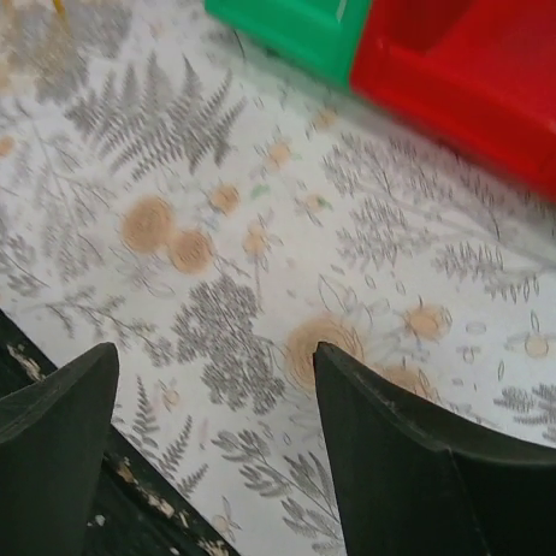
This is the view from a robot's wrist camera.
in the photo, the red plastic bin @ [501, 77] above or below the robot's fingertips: Above
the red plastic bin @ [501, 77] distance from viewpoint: 0.246 meters
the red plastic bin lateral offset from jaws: Right by 0.149 meters
